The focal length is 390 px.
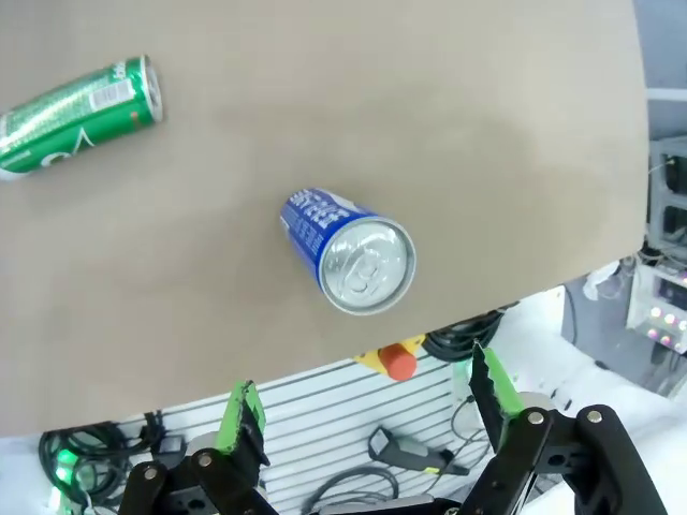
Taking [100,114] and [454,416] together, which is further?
[454,416]

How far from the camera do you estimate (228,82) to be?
0.849ft

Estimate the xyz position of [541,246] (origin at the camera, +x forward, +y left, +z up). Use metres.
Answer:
(0.402, -0.223, 0.020)

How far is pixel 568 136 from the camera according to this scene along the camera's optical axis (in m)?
0.370

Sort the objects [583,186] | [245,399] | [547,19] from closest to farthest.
1. [245,399]
2. [547,19]
3. [583,186]

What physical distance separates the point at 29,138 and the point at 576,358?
0.632 metres

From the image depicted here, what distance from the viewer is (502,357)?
0.534 metres

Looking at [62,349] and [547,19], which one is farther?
[547,19]

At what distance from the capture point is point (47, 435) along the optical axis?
14.97 inches

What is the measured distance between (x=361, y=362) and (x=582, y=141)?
387 millimetres

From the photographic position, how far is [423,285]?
365 mm

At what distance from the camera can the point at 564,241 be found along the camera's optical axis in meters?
0.412

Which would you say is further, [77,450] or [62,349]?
[77,450]

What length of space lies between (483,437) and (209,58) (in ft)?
2.413

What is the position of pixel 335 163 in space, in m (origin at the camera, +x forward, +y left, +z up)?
(0.304, 0.007, 0.080)

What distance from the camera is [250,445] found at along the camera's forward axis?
0.127 meters

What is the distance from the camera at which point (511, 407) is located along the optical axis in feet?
0.383

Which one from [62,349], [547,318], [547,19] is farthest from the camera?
[547,318]

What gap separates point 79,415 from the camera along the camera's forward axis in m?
0.296

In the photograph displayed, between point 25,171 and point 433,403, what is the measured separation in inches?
24.10

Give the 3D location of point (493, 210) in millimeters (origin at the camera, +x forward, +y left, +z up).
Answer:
(365, -148, 52)

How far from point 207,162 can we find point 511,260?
1.031ft

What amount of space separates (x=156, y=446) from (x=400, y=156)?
48.3cm
